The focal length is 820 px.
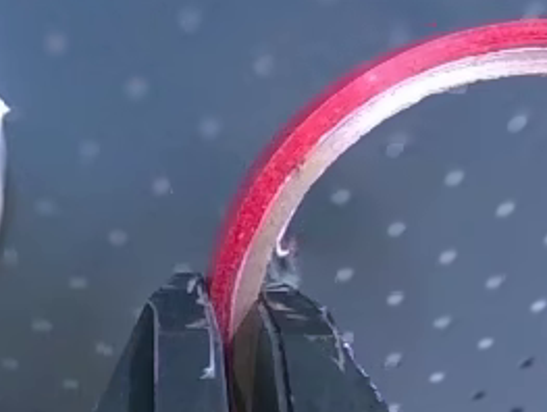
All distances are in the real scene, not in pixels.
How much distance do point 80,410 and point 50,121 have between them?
0.443 ft

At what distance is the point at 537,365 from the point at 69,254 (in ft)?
0.640

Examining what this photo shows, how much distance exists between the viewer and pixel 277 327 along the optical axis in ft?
0.359

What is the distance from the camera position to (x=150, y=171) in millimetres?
241

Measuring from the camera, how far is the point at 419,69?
0.381 feet

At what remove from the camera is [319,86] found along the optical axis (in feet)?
0.764

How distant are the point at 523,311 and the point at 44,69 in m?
0.197

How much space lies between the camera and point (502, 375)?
34.1cm

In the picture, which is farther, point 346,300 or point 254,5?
point 346,300

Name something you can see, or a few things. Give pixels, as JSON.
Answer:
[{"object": "thin red tape ring", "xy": [506, 44]}]

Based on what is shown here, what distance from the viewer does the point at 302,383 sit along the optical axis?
0.322ft

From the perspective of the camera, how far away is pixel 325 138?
0.117m

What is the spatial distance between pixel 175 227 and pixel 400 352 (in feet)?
0.367

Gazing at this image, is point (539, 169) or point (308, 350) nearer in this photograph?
point (308, 350)

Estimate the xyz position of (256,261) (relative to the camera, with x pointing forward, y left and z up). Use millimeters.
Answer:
(120, 3, -8)

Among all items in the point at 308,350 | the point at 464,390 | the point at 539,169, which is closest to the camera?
the point at 308,350

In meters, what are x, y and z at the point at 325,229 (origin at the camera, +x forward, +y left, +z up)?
(0.270, -0.016, -0.008)

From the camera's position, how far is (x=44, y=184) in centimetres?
23.6
